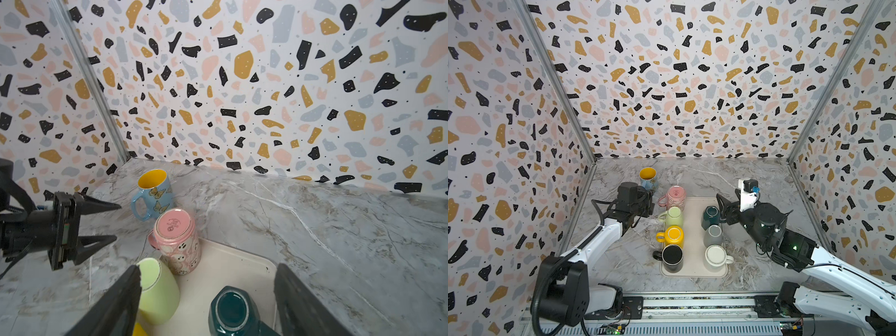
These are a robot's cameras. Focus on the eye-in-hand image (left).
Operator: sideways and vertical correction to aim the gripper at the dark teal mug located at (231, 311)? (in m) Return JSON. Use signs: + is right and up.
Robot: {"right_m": 0.035, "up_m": -0.202}
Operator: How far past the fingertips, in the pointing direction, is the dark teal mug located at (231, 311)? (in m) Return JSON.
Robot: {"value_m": 0.088}
